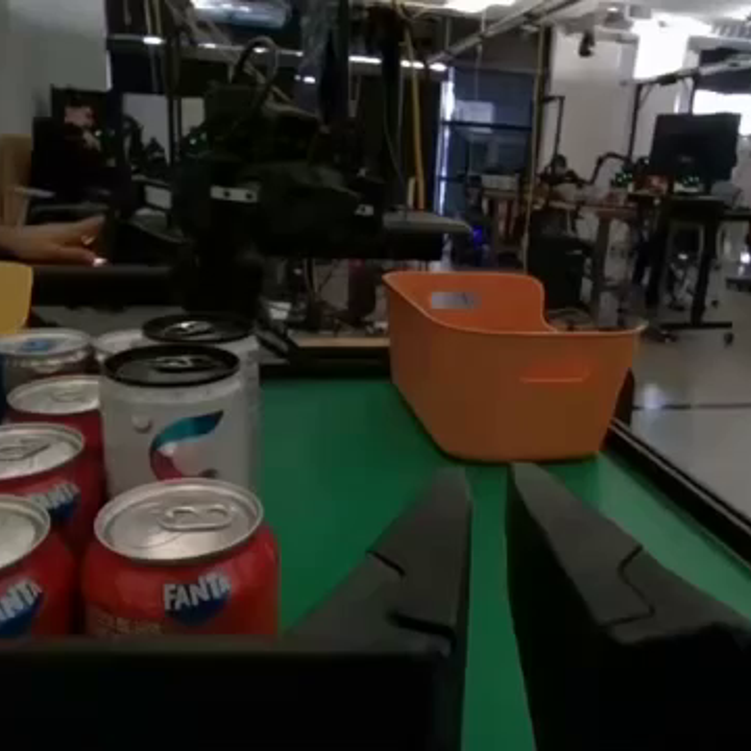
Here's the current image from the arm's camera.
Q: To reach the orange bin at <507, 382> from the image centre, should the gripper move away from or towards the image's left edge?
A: away from
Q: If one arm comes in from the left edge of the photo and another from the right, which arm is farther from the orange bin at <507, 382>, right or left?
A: left
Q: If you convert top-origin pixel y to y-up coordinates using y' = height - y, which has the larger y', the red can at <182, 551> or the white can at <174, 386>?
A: the white can
